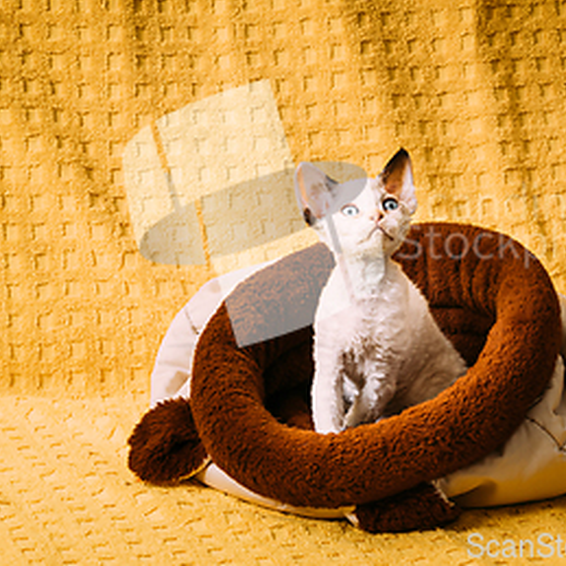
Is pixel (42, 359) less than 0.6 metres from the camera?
No.
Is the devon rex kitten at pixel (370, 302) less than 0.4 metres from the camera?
No.
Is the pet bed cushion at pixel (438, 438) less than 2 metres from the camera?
Yes.
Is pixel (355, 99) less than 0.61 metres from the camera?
No.
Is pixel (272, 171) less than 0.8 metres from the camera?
No.
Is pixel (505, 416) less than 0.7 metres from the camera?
No.
